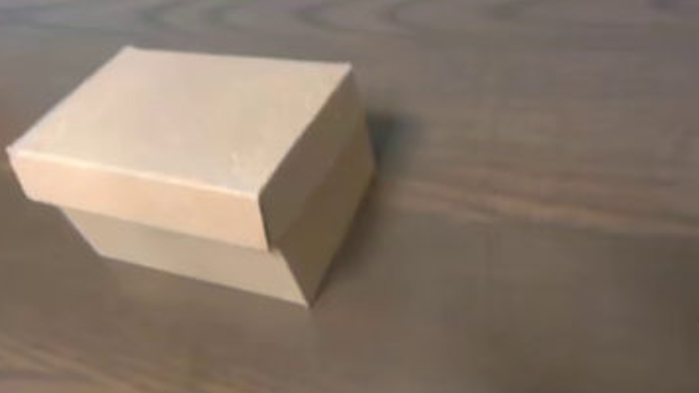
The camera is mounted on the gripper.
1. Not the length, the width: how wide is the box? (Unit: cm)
15.8 cm
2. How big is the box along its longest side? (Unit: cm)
22.4 cm
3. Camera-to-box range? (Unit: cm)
37.7 cm
